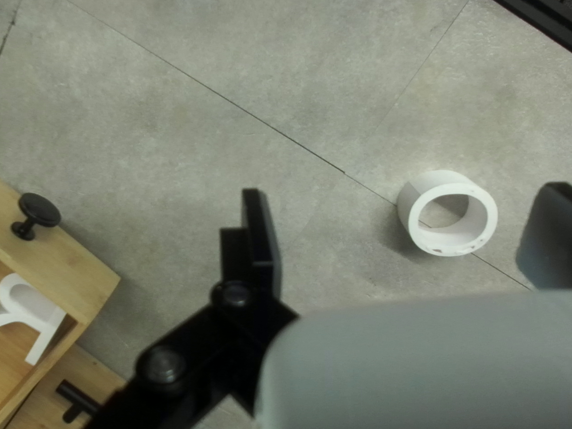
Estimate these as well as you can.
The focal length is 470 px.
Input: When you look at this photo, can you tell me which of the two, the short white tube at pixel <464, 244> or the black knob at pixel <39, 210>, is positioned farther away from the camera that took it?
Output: The short white tube is the farther one.
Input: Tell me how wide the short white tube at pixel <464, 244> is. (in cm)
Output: It measures about 6.5 centimetres.
